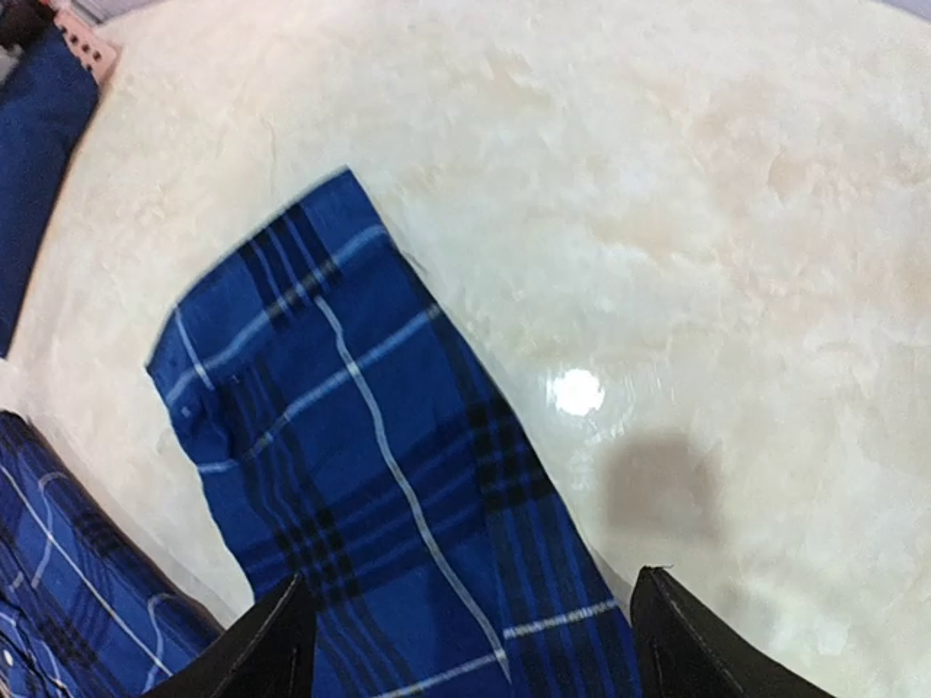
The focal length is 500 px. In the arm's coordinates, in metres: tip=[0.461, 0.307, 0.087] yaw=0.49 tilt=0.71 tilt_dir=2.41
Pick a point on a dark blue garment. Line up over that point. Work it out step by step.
Dark blue garment: at (367, 461)
Spot straight below the gripper: (531, 546)
Error right in the image ≈ -0.062 m
Error up in the image ≈ 0.031 m
Image right, in the arm's axes = (cos(yaw), sin(yaw)) = (cos(0.49), sin(0.49)) = (0.882, 0.471)
Image up, in the arm's axes = (-sin(yaw), cos(yaw)) = (-0.471, 0.882)
Move = error right × image right + error up × image up = -0.062 × (0.882, 0.471) + 0.031 × (-0.471, 0.882) = (-0.069, -0.002) m
New position = tip + move = (0.461, 0.307) + (-0.069, -0.002) = (0.392, 0.305) m
Length of the move = √((-0.069)² + (-0.002)²) = 0.069 m
Lined up to begin with (within 0.02 m)? 0.069 ≥ 0.02, so no
